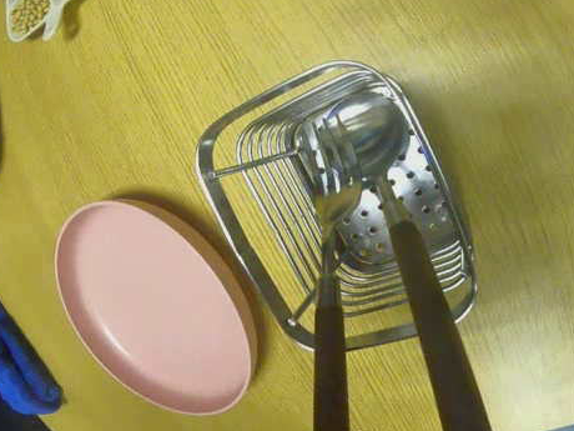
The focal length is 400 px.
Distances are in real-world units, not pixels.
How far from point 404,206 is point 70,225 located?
0.262 meters

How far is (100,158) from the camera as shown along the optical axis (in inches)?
12.15

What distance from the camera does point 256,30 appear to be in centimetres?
22.9

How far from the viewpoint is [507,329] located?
0.666ft

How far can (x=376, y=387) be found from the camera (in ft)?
0.832

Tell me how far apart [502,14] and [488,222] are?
0.136 m

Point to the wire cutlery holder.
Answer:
(247, 151)

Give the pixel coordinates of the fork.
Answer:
(332, 315)

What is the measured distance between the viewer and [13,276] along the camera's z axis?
16.90 inches

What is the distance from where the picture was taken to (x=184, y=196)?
279 millimetres

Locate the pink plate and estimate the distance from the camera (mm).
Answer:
[152,304], 315 mm

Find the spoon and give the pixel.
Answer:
[431,314]

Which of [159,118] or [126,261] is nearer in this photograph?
[159,118]

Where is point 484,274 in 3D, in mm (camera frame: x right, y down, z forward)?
(110, 35, 204)

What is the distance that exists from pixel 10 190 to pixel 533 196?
0.495 metres

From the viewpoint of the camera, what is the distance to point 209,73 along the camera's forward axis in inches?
9.84

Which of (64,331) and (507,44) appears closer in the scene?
(507,44)

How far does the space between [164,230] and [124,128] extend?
0.099 meters

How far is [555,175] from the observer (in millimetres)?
176

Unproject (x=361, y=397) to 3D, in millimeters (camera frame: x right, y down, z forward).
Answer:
(52, 151, 262)

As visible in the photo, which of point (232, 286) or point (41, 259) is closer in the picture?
point (232, 286)
